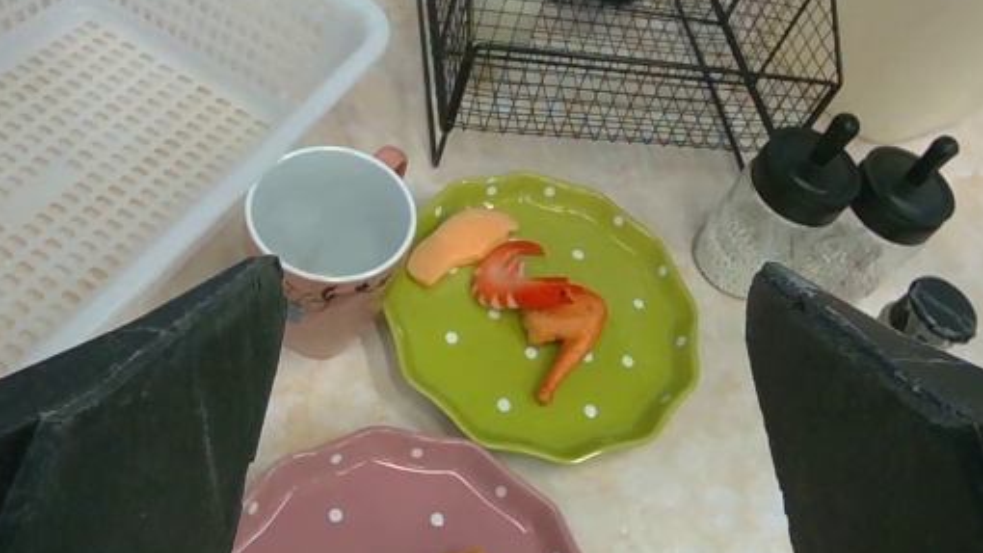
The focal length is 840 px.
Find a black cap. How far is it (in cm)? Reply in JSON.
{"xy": [802, 170], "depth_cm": 49.3}
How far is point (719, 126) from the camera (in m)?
0.67
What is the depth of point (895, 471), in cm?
9.0
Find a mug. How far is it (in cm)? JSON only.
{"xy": [332, 218], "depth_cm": 45.2}
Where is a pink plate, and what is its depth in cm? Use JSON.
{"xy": [394, 498], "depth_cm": 41.5}
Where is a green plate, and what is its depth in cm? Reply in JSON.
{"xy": [473, 367], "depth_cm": 47.4}
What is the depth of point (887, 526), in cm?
9.1
